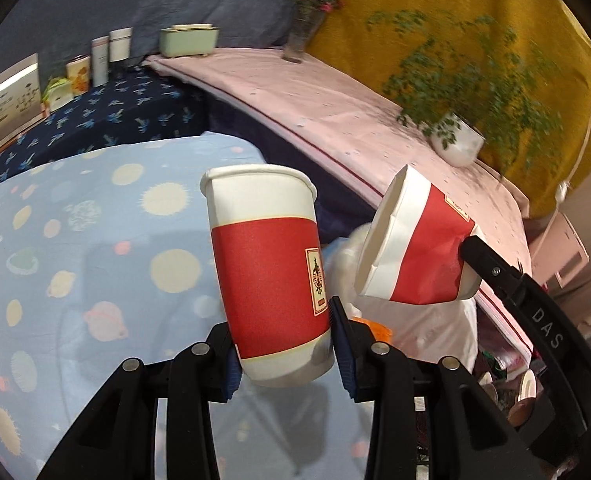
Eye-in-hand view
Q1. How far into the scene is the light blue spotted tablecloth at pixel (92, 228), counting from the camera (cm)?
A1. 21.4 cm

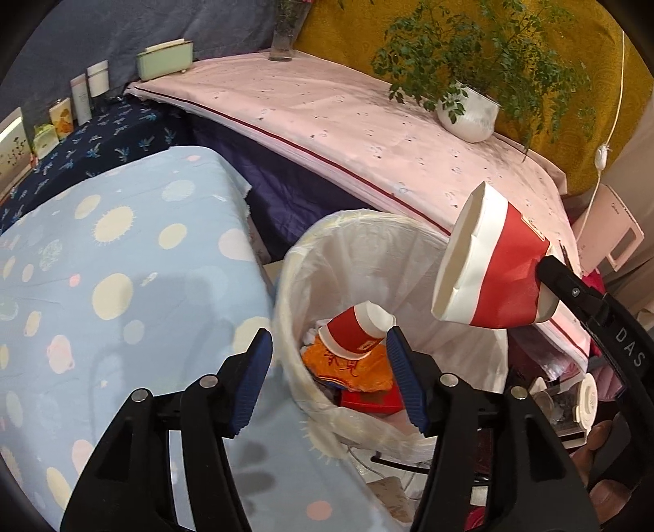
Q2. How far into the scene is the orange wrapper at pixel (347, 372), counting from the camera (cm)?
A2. 30.3 cm

